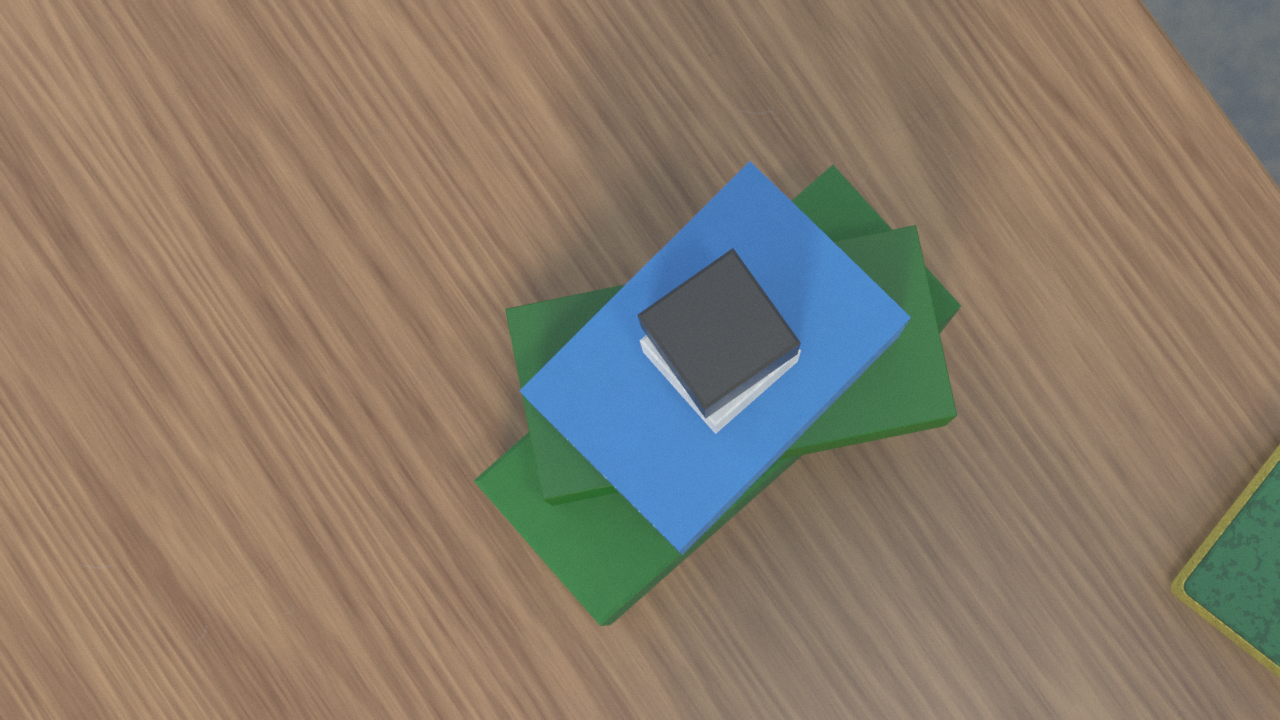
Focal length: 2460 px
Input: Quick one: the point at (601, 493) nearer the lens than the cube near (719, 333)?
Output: no
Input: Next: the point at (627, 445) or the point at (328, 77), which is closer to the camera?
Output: the point at (627, 445)
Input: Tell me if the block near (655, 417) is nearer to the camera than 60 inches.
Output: yes
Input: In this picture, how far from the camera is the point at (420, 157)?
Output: ~33.4 inches
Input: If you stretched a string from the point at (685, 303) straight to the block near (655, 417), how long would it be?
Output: ~2.5 inches
